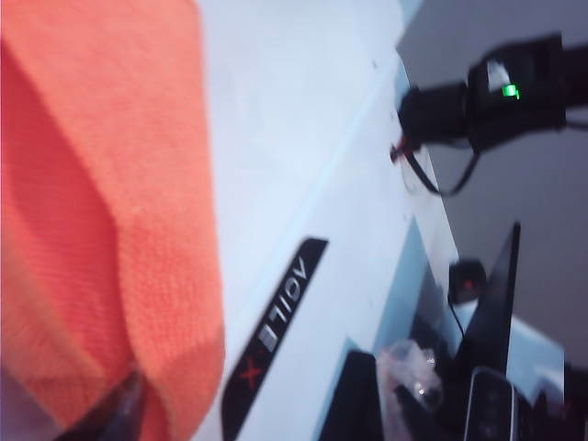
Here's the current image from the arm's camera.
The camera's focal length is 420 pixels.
<question>Would you say point column 366, row 227 lies more than 70 cm from where the camera is? Reply YES or NO.</question>
<answer>NO</answer>
<question>Can you tell how far the cloth near column 102, row 211 is from the camera? (in cm)</question>
<answer>~11.9 cm</answer>
<question>the depth at point column 322, row 50? (in cm)</question>
<answer>~28.6 cm</answer>
<question>Ranking point column 552, row 232 and point column 227, row 301 by distance from the camera, which comes out farther?</question>
<answer>point column 552, row 232</answer>
<question>how far away is point column 309, row 25 from the camera in this shot
(in cm)</question>
<answer>~27.1 cm</answer>
<question>If you measured straight from point column 309, row 25 to the cloth near column 102, row 211 with a ruler, what would you get? (in cm)</question>
<answer>~20.6 cm</answer>
<question>Give me the depth of point column 387, row 28. (in cm)</question>
<answer>~40.0 cm</answer>
<question>Estimate depth: point column 330, row 64. (in cm)</question>
<answer>~29.7 cm</answer>
